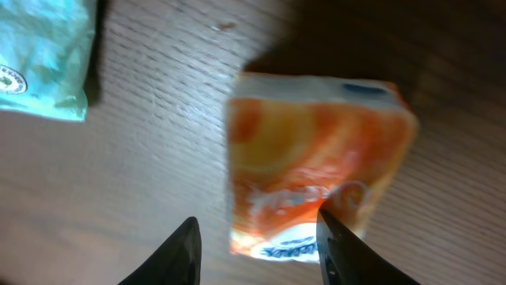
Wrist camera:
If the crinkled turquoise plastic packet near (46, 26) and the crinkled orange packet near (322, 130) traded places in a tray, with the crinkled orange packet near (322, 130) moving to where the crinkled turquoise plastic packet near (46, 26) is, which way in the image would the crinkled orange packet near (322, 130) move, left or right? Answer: left
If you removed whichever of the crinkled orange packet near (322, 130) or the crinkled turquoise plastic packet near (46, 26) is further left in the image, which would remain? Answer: the crinkled orange packet
